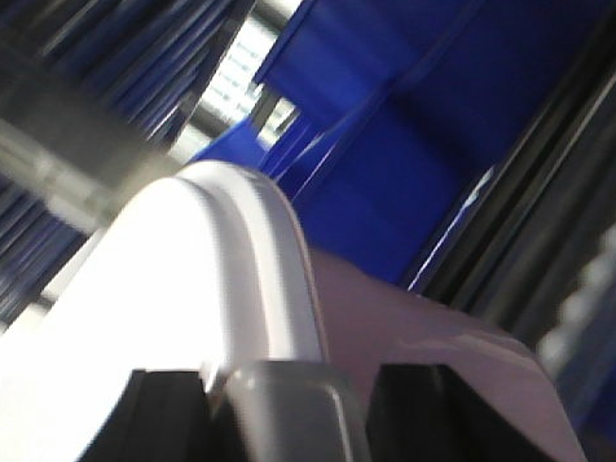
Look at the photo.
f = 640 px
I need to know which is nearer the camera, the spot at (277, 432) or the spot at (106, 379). The spot at (277, 432).
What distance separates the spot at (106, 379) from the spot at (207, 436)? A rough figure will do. About 0.08 metres.
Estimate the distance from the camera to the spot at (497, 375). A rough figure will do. About 0.22 metres.
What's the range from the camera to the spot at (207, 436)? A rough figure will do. About 0.10 metres.
